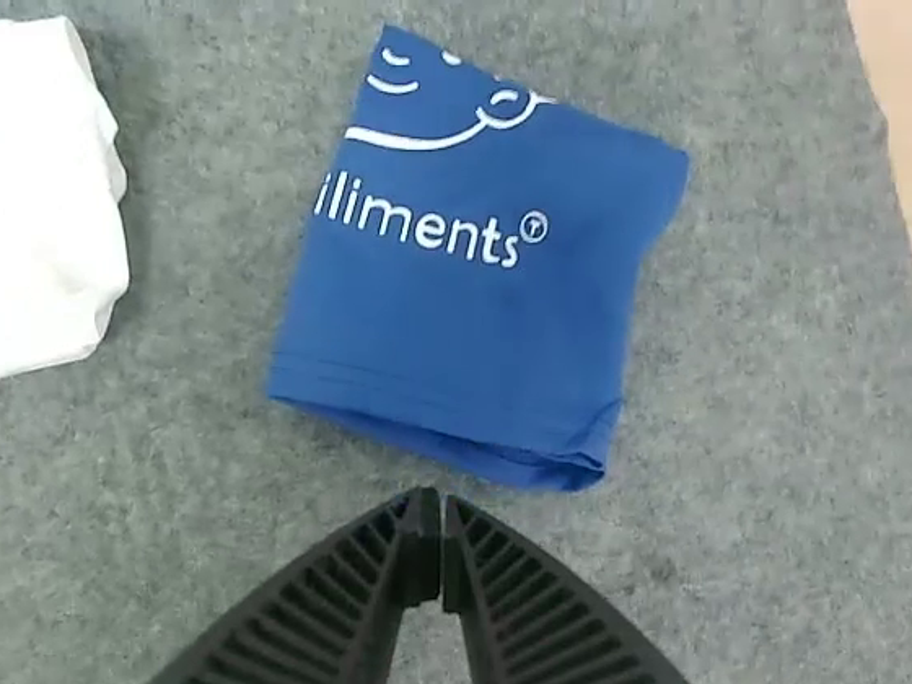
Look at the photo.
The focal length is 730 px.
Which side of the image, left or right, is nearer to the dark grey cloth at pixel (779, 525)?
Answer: Right.
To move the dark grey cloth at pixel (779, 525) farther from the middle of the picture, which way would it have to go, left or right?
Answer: Right.
